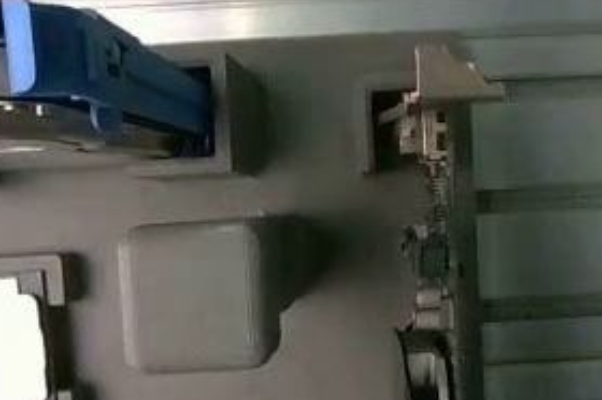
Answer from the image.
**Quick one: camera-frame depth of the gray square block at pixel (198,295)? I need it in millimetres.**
Approximately 163 mm

